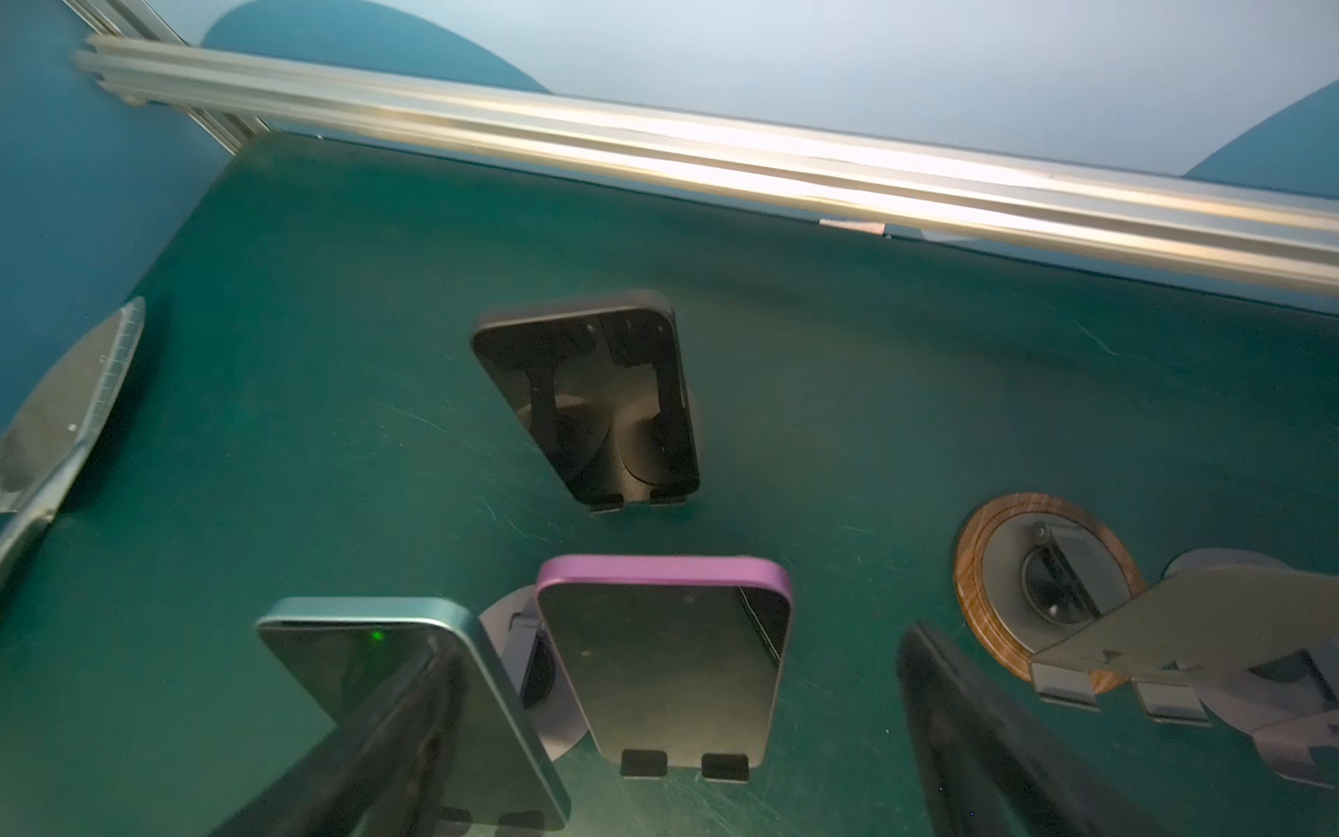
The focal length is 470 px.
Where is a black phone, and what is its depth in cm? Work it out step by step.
Position in the image: (602, 405)
Edges: (521, 422), (686, 392)
Size in pixels = √((686 − 521)² + (422 − 392)²) = 168 px
Actual size ≈ 7.0 cm
Distance = focal length × actual size / size in pixels = 470 × 7.0 / 168 = 19.6 cm
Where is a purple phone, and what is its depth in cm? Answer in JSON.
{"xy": [663, 667], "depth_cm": 14.9}
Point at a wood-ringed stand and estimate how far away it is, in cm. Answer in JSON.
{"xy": [971, 572], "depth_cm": 25.4}
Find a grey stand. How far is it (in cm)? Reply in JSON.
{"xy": [504, 623], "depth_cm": 27.4}
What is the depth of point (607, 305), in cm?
15.2
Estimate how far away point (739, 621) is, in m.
0.130
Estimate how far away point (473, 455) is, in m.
0.316
